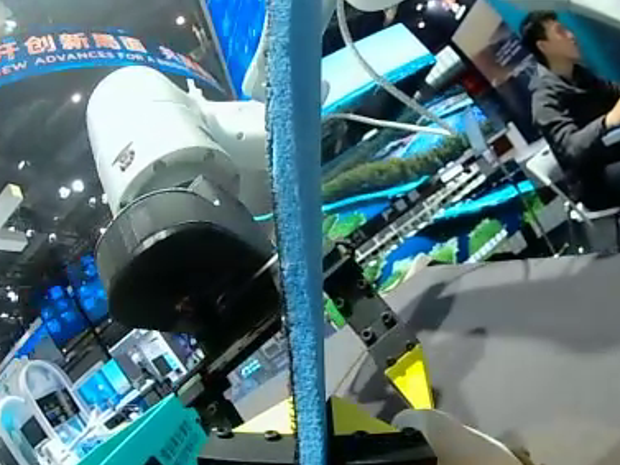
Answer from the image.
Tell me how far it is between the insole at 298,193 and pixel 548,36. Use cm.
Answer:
145.5
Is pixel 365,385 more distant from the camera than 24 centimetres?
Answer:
Yes
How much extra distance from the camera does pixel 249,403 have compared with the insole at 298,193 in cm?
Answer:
71.1
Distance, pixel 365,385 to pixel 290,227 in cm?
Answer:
45.1
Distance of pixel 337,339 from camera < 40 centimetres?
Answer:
No
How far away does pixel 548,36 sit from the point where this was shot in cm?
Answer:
93.4
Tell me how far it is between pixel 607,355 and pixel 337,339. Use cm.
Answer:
65.8
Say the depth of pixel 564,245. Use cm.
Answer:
193.2
